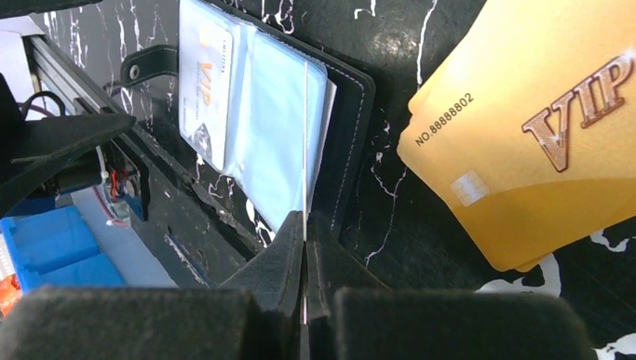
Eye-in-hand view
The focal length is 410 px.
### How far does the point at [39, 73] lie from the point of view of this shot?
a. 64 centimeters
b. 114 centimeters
a

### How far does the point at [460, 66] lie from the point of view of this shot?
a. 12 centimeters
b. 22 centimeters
a

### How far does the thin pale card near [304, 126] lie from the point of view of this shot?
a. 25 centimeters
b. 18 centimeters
b

